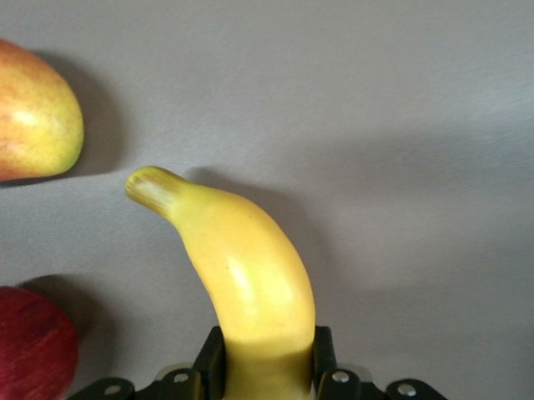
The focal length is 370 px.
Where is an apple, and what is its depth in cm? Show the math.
Location: (32, 115)
Opposite edges: (32, 53), (32, 176)
Size in pixels = 176 - 53 = 123 px
True size: about 5.1 cm
Depth = focal length * true size / size in pixels = 370 * 5.1 / 123 = 15.3 cm
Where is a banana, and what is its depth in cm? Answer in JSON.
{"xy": [250, 269], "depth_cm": 13.8}
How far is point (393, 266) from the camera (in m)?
0.183
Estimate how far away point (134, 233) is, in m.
0.190
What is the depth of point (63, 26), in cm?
17.7
